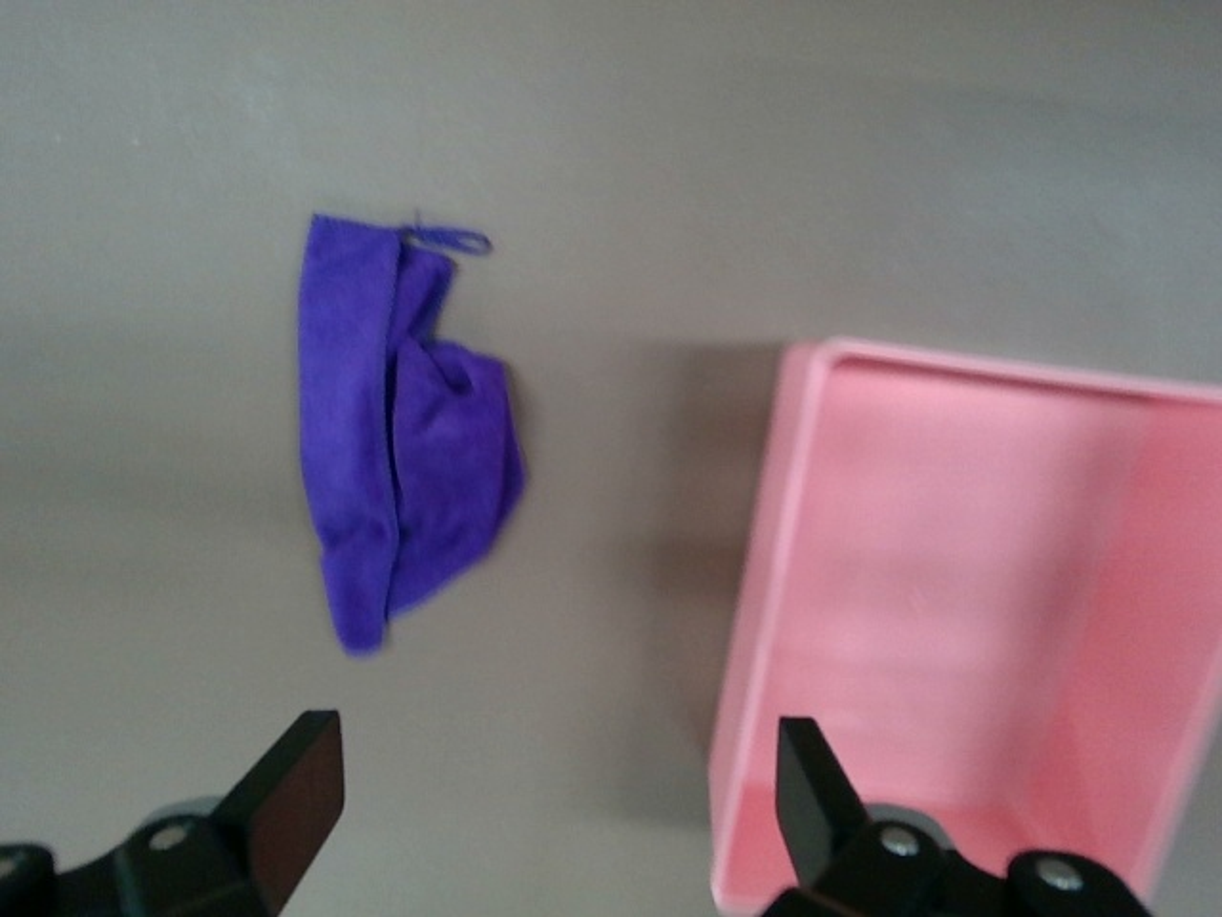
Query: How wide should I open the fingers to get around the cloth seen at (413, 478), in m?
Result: About 0.123 metres across.
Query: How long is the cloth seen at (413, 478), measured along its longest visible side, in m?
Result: Around 0.218 metres long.
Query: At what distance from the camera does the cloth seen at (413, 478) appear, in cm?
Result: I'd estimate 41.4 centimetres.
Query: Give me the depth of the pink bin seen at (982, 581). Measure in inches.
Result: 18.1 inches.
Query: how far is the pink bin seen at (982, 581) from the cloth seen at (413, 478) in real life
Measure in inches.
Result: They're about 13.9 inches apart.
